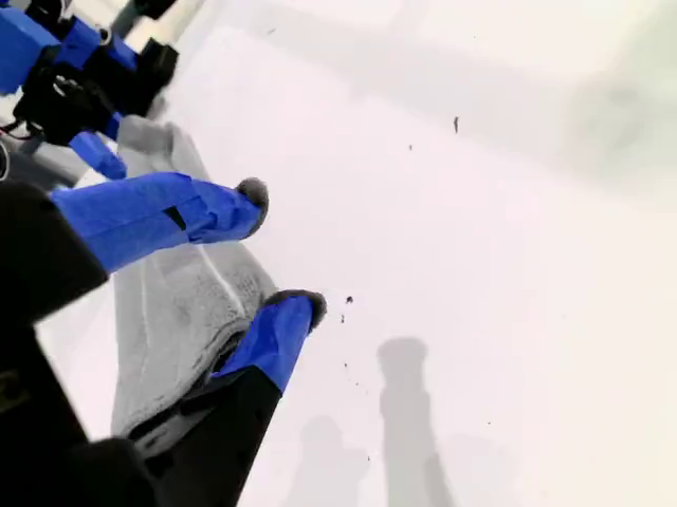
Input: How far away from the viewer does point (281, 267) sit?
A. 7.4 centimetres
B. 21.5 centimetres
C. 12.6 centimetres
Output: B. 21.5 centimetres
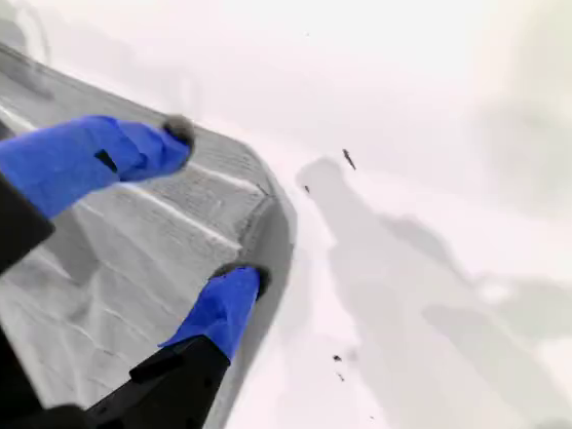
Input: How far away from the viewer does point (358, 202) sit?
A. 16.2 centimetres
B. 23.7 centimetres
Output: A. 16.2 centimetres
